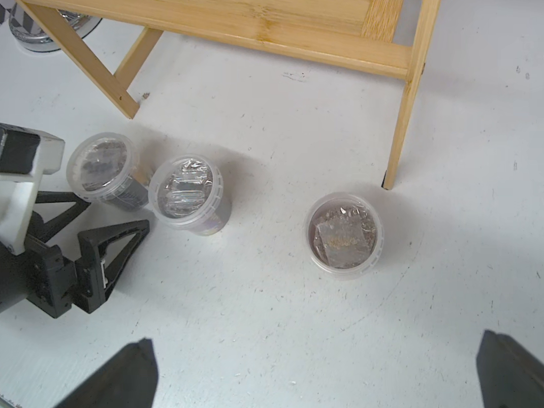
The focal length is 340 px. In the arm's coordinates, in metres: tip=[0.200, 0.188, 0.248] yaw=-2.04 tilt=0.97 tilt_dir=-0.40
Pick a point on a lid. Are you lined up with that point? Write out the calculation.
Lid: at (104, 159)
Going straight down, the gripper lands at: (323, 358)
Offset right in the image ≈ -0.212 m
Offset up in the image ≈ 0.159 m
Image right, in the arm's axes = (cos(yaw), sin(yaw)) = (cos(-2.04), sin(-2.04)) = (-0.452, -0.892)
Image up, in the arm's axes = (-sin(yaw), cos(yaw)) = (0.892, -0.452)
Move = offset right × image right + offset up × image up = -0.212 × (-0.452, -0.892) + 0.159 × (0.892, -0.452) = (0.238, 0.117) m
Target = tip + move = (0.200, 0.188) + (0.238, 0.117) = (0.438, 0.305) m
Length of the move = √(0.238² + 0.117²) = 0.265 m
Lined up (within 0.02 m)? 0.265 ≥ 0.02, so no
